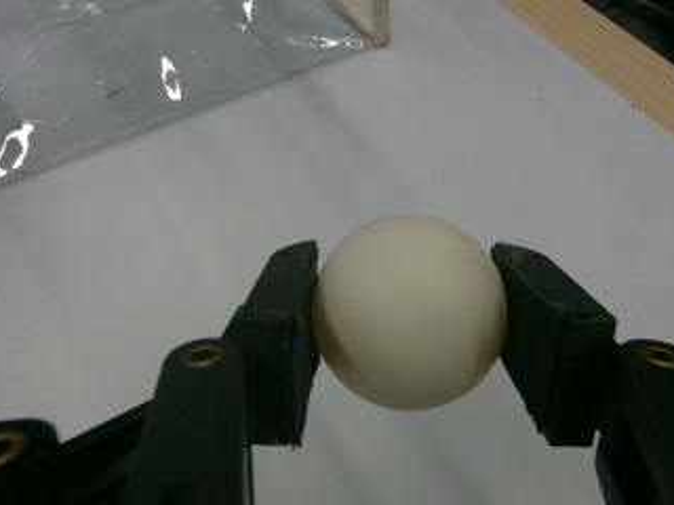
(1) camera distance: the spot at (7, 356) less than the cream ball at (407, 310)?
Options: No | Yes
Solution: No
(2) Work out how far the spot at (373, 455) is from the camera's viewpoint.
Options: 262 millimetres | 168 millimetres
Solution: 168 millimetres
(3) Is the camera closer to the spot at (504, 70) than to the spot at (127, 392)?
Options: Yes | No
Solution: No
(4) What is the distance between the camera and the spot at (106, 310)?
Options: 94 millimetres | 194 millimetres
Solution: 194 millimetres
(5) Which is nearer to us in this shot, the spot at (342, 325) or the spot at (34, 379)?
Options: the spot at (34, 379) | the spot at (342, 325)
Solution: the spot at (342, 325)
